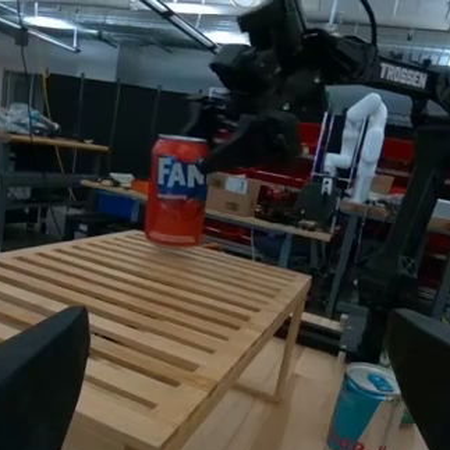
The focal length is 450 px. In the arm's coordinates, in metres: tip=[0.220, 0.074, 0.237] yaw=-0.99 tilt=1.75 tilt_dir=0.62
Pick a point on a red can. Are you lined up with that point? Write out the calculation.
Red can: at (176, 194)
Going straight down, the gripper lands: below the image
Error right in the image ≈ -0.051 m
Error up in the image ≈ 0.401 m
Image right, in the arm's axes = (cos(yaw), sin(yaw)) = (cos(-0.99), sin(-0.99)) = (0.549, -0.836)
Image up, in the arm's axes = (-sin(yaw), cos(yaw)) = (0.836, 0.549)
Move = error right · image right + error up · image up = -0.051 · (0.549, -0.836) + 0.401 · (0.836, 0.549) = (0.307, 0.263) m
New position = tip + move = (0.220, 0.074) + (0.307, 0.263) = (0.527, 0.337) m
Length of the move = √(0.307² + 0.263²) = 0.404 m
Lined up (within 0.02 m)? 0.404 ≥ 0.02, so no
